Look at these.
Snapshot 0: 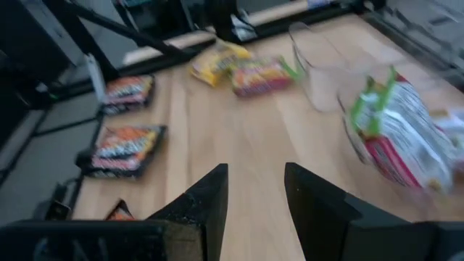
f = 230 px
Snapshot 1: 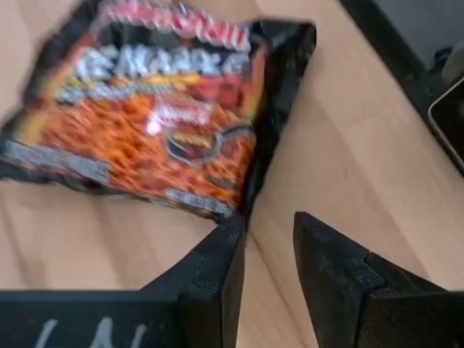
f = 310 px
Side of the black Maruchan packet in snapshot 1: left.
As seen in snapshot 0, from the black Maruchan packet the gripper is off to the right.
